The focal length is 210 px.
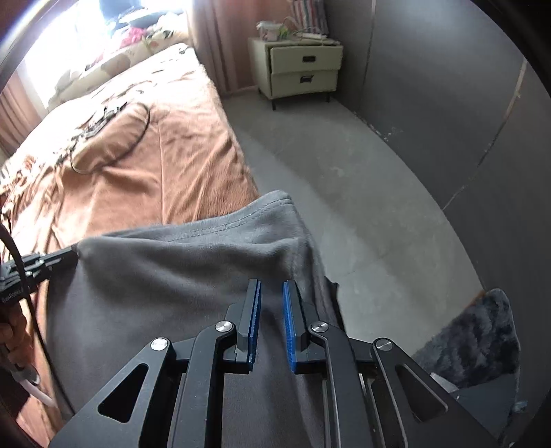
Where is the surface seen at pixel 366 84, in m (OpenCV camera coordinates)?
(0.568, -0.887, 1.021)

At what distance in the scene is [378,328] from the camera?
2.015 ft

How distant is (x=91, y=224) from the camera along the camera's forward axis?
25.7 centimetres

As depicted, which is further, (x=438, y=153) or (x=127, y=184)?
(x=438, y=153)

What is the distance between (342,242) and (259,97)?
1241 millimetres

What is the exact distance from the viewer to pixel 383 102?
98.2cm

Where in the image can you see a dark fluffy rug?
(475,338)

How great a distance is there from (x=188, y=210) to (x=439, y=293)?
0.876 meters

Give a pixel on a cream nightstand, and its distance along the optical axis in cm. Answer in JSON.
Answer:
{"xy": [299, 69], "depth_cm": 104.8}

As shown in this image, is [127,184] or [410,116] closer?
[127,184]

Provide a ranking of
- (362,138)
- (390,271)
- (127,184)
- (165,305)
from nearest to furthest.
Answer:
(165,305)
(127,184)
(390,271)
(362,138)

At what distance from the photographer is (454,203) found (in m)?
0.787

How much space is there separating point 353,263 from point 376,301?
6.23 inches

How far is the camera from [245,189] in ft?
1.025

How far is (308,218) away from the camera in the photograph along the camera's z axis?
84.4 centimetres

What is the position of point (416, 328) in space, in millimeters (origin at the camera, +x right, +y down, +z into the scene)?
(500, 334, 591)

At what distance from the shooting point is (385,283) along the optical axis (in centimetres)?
69.3

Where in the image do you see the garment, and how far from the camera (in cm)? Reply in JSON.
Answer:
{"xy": [179, 275], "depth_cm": 15.6}

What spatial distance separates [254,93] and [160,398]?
71.07 inches

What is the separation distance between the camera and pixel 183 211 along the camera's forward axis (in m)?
0.269
